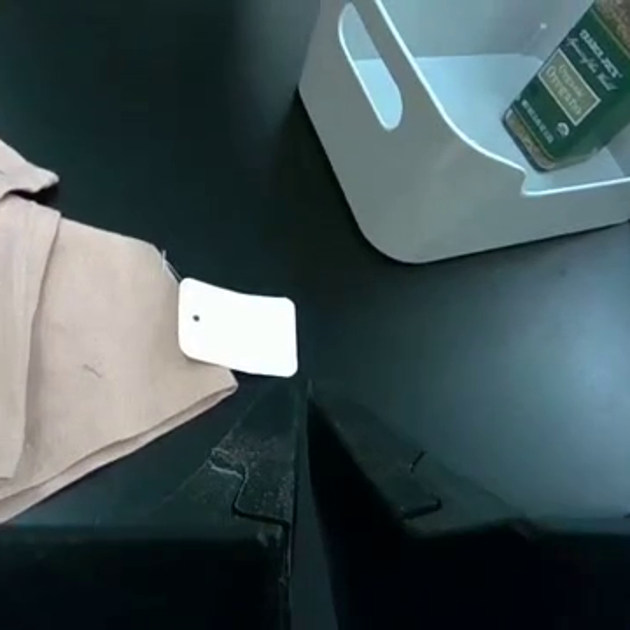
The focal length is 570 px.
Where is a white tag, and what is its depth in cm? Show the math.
Pixel: (235, 324)
Endpoints: (179, 317), (296, 341)
Size in the image = √((296 − 179)² + (341 − 317)²) = 119 px
True size ≈ 4.8 cm
Depth = focal length × true size ÷ size in the image = 570 × 4.8 ÷ 119 = 23.0 cm
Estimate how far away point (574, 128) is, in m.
0.28
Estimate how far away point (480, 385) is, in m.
0.24
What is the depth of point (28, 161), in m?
0.23
